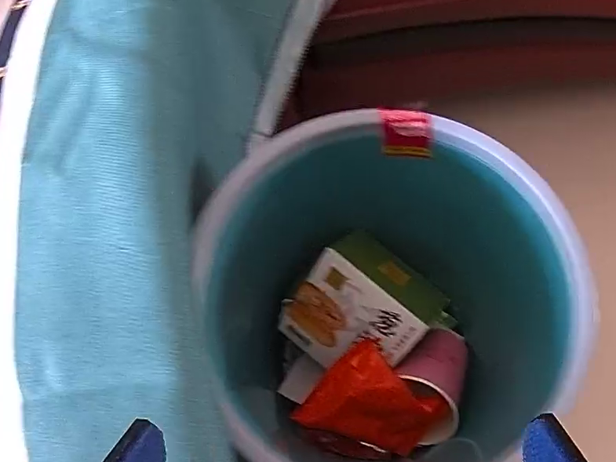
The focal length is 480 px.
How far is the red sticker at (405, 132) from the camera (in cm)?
30.4
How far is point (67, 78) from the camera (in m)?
0.23
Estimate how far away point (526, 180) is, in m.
0.27
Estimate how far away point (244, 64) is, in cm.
39.4
